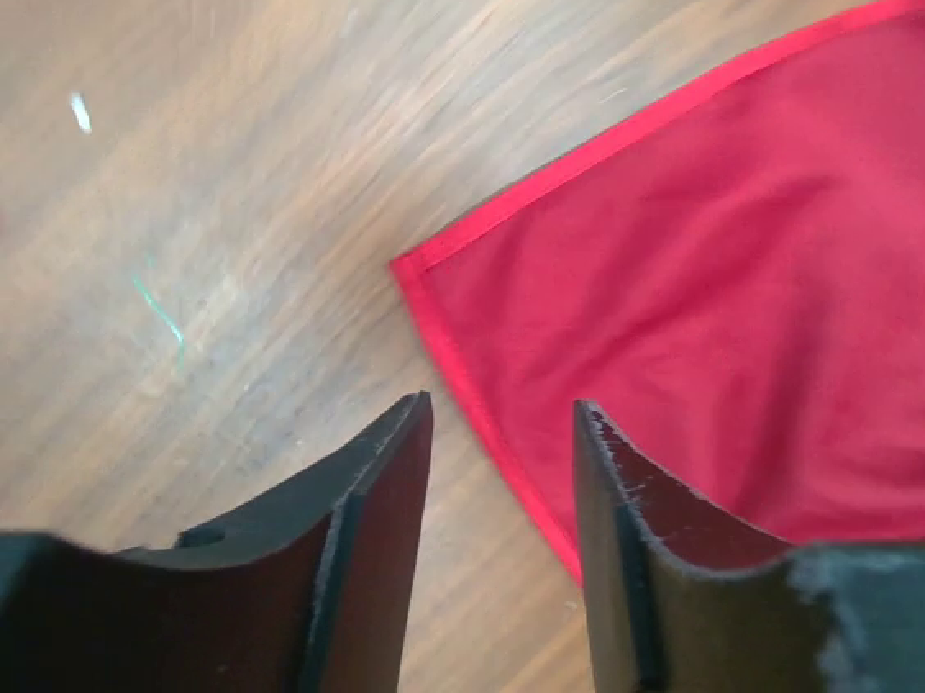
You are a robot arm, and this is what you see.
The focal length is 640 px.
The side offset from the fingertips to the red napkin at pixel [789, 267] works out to 0.116 m to the right.
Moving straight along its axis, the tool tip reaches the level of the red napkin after 0.109 m.
